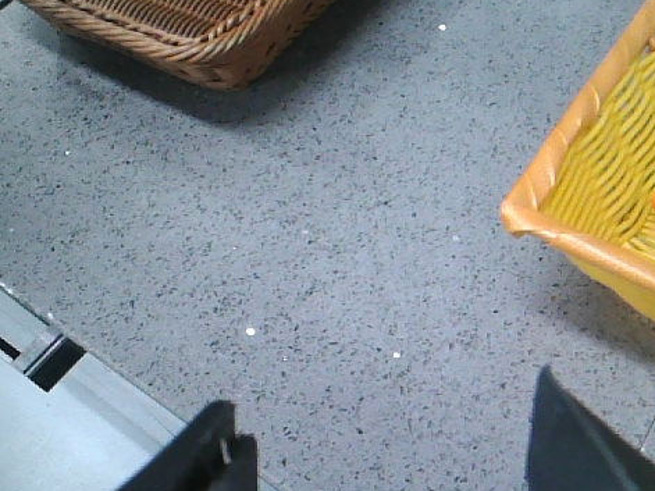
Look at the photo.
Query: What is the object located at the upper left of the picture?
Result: A brown woven basket
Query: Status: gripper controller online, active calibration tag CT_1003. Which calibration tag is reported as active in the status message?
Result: The active calibration tag is CT_1003.
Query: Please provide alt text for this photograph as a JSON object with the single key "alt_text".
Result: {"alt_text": "A view from above a speckled grey surface, with a brown woven basket at the upper left, a yellow basket with an orange rim at the right, and dark gripper fingers at the bottom edge."}
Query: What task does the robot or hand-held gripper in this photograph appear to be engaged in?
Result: Apparently a pick-and-place task involving baskets
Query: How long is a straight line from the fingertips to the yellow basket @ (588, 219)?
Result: Roughly 20.2 cm.
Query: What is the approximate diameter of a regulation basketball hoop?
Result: About 46 centimetres (18 inches)
